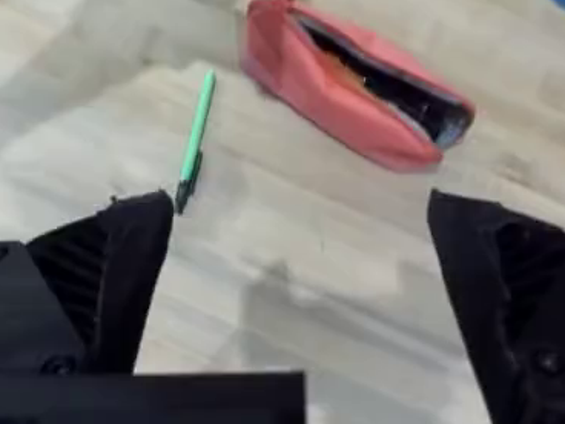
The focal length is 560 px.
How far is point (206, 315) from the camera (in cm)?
52.2
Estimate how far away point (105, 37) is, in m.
0.569
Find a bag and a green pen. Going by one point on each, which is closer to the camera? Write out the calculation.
Bag: at (356, 86), depth ~ 49.0 cm
Green pen: at (192, 155), depth ~ 54.1 cm
Compare the depths: 49.0 < 54.1
Closer: bag
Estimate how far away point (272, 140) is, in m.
0.558
